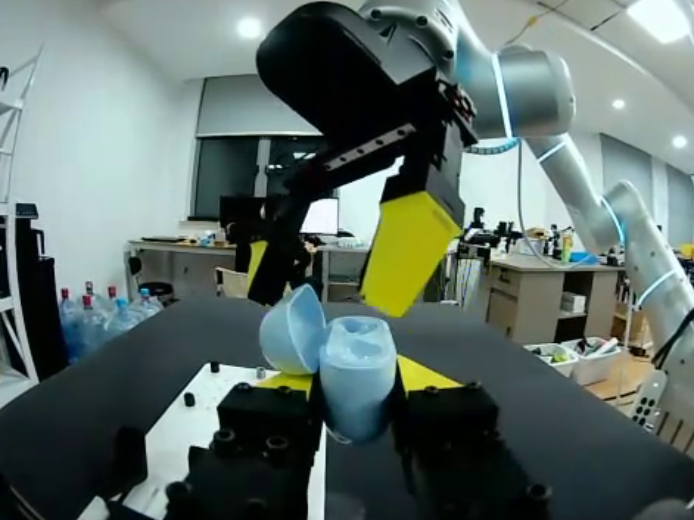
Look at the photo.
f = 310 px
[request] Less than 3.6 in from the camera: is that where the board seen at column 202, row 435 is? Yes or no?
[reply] No.
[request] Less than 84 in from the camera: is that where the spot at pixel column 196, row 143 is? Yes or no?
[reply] No.
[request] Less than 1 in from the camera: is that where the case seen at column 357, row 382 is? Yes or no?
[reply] No.
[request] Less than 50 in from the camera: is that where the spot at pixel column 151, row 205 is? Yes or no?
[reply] No.
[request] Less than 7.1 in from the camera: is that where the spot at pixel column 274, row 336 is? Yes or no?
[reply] Yes.
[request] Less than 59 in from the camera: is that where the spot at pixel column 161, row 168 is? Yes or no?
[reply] No.
